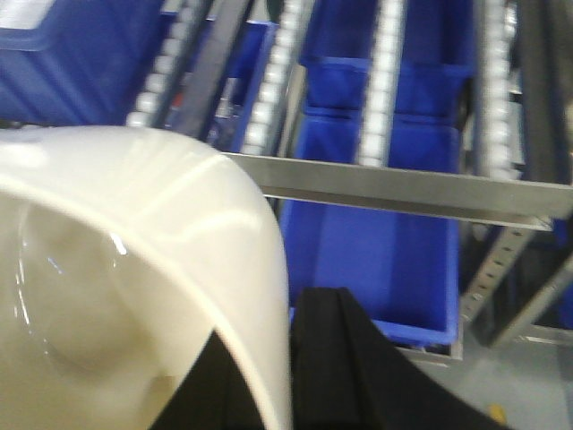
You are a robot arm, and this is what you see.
What is the distance between the spot at pixel x=89, y=102 and the white bin near x=135, y=232, measured point to point? [cm]
56.5

What is the distance between the rail near x=404, y=187 and the spot at pixel x=53, y=267, measured point to point? [cm]
44.4

What is the distance between the spot at pixel x=242, y=284 and the spot at pixel x=19, y=151, measured point to point? [cm]
5.1

